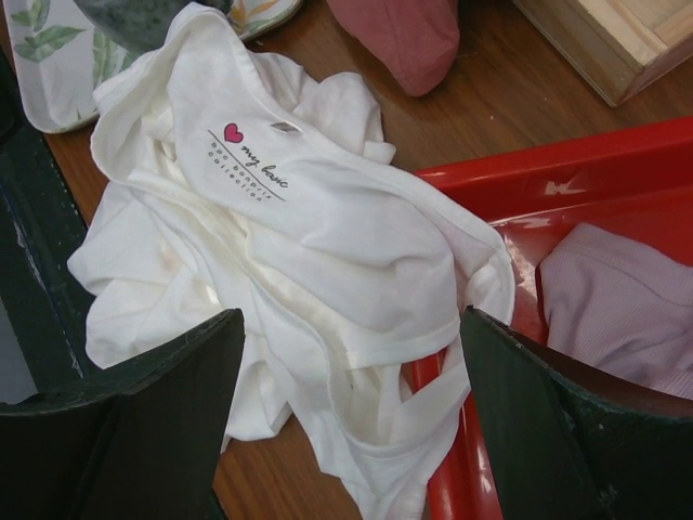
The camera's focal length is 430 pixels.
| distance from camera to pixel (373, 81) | 33 centimetres |
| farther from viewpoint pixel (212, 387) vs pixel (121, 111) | pixel (121, 111) |
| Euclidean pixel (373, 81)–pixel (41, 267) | 35 centimetres |
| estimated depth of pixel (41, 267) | 40 centimetres |
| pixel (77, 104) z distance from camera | 41 centimetres |
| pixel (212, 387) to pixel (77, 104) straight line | 41 centimetres |
